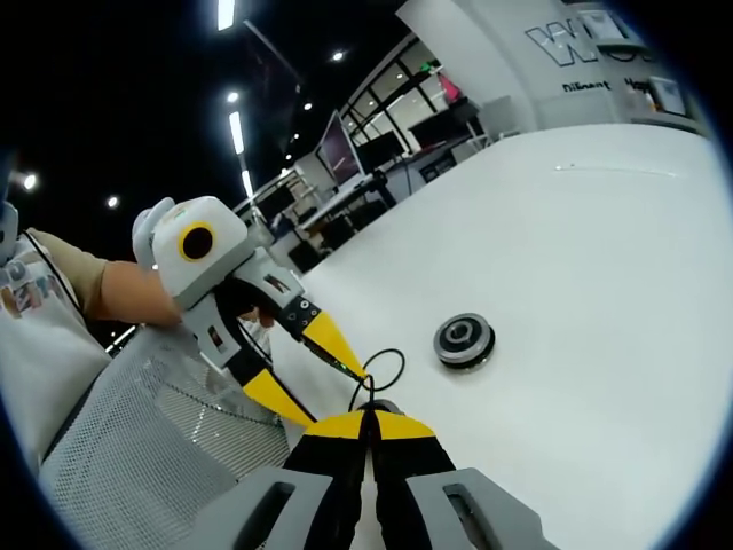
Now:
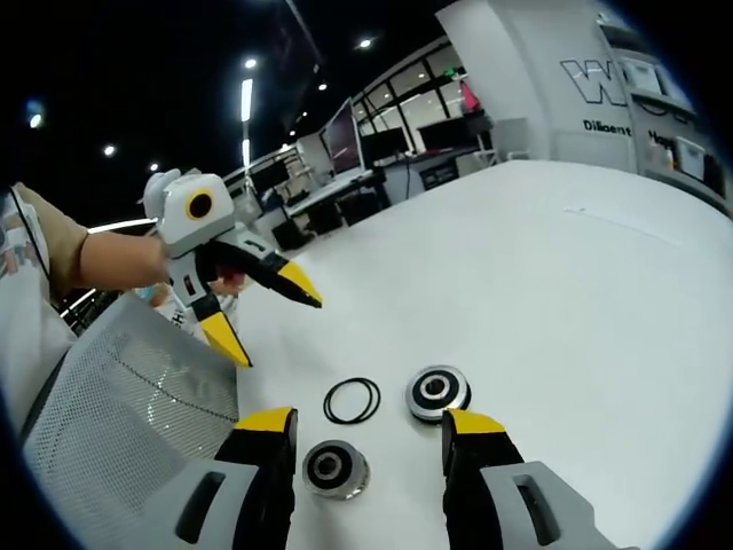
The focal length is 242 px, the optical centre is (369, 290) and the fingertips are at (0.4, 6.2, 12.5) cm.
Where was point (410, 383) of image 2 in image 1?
[436, 334]
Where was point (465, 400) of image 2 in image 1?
[489, 341]
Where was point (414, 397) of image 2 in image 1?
[441, 344]
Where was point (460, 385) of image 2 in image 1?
[483, 327]
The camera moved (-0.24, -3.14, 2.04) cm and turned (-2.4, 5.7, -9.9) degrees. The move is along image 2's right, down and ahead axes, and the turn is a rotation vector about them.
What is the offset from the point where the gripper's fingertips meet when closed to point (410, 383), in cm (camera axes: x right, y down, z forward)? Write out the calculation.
In image 1: (436, 334)
Lens distortion: small
With the camera's turn undone = (436, 334) rotated by (2.4, -5.7, 9.9) degrees = (403, 331)
Parallax in y = 331 - 383 = -52 px
Pixels from centre = 331 - 290 = 41 px
Depth = (focal length · move down - pixels from centre · move ahead) / parallax = (242 · (-3.14) - 41 · 2.04) / (-52) = (-759.88 - 83.64) / (-52) = -843.52 / (-52) = 16.2 cm
Right of the camera ≈ 2.9 cm
Down from the camera ≈ 6.6 cm
Offset = (right, down, depth) - fingertips = (2.9, 6.6, 16.2) - (0.4, 6.2, 12.5) = (2.5, 0.4, 3.7) cm
Between the fingers? no
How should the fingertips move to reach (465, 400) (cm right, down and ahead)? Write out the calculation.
In image 1: (489, 341)
Lens distortion: too large to triangulate
Estimated depth ≈ 13.4 cm
Right of the camera ≈ 6.1 cm
Down from the camera ≈ 7.0 cm
Offset = (right, down, depth) - fingertips = (6.1, 7.0, 13.4) - (0.4, 6.2, 12.5) = (5.7, 0.8, 0.9) cm
Between the fingers? no
